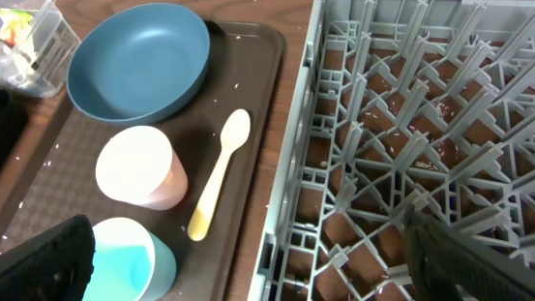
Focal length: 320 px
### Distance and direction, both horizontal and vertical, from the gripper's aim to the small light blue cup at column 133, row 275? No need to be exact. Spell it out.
left by eleven centimetres / down by twenty-one centimetres

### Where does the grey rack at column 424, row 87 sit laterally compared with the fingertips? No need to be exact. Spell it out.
right by seventeen centimetres

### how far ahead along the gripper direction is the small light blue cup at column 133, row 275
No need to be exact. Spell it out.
sixteen centimetres

